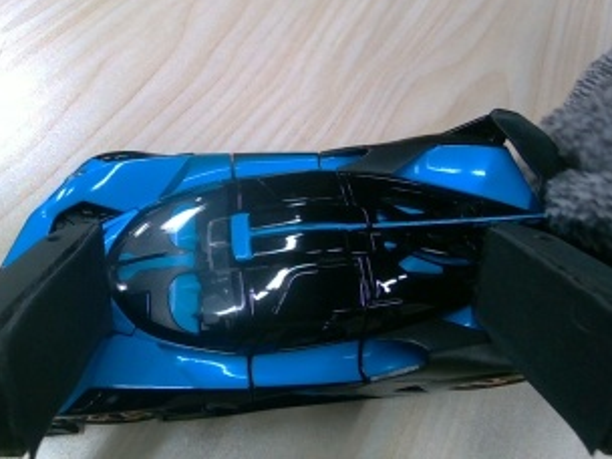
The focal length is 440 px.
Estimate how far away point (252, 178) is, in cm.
11.2
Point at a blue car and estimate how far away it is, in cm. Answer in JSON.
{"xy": [292, 270], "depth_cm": 9.6}
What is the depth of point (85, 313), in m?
0.080
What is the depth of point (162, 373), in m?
0.093
